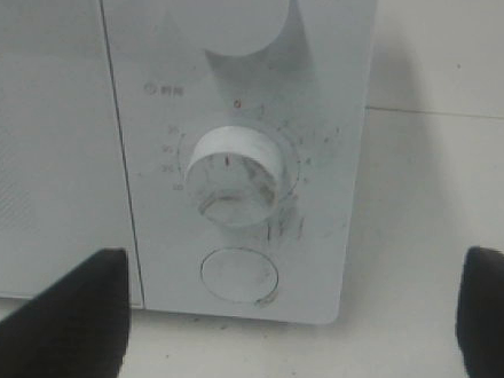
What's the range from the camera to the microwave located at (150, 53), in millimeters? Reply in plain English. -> Along the camera's viewing axis, the microwave located at (150, 53) is 203 mm out.
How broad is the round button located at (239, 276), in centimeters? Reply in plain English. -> In reality, the round button located at (239, 276) is 3.5 cm wide.
